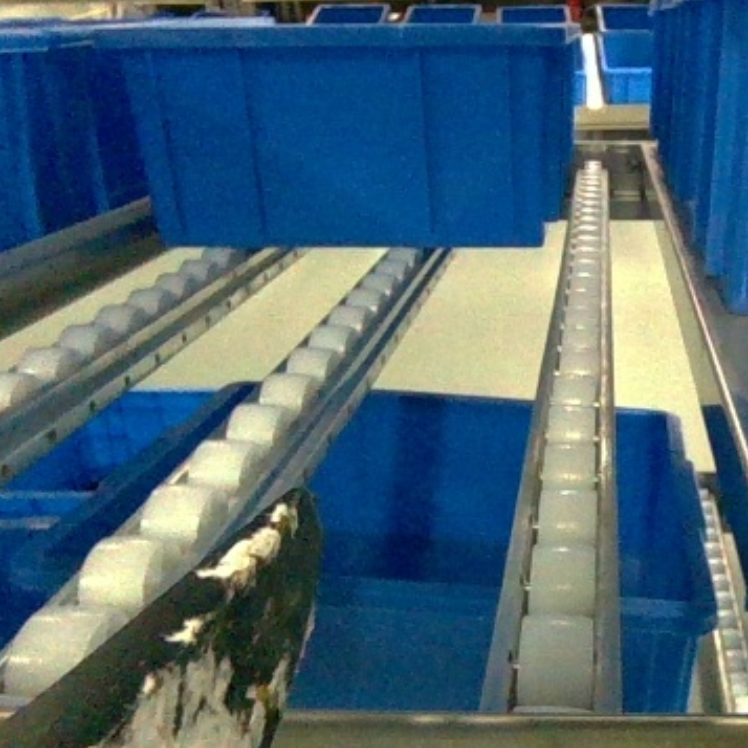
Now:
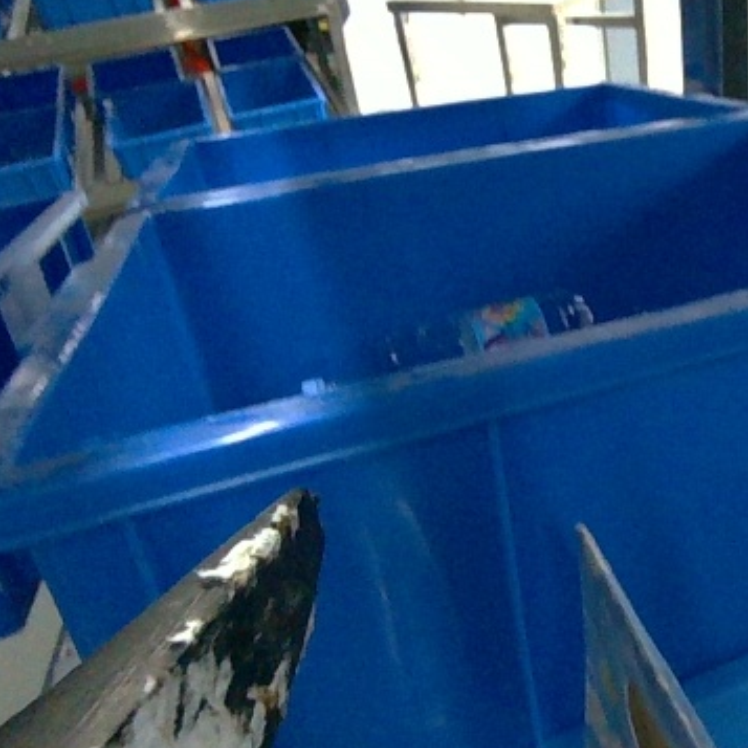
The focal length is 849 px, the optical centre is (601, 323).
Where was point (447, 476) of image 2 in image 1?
out of view
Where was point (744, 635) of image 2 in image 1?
out of view
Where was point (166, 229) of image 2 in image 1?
[692, 12]
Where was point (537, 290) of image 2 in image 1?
out of view
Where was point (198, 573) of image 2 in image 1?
on the gripper
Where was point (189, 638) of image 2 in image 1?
on the gripper
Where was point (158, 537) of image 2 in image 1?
out of view
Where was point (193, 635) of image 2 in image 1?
on the gripper
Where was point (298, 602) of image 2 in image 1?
on the gripper
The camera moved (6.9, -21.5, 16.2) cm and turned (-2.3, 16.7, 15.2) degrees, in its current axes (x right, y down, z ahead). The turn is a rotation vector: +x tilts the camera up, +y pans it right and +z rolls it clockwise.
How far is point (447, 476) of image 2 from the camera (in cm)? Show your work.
Match in image 1: out of view, so can't triangulate
Depth by eye ~ 25.5 cm
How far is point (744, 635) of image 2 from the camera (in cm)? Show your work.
Match in image 1: out of view, so can't triangulate
Depth by eye ~ 33.6 cm
